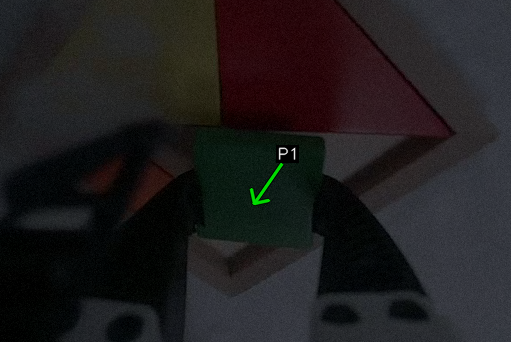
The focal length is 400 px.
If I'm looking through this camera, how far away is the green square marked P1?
4.5 inches
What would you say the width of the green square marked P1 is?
1.4 inches
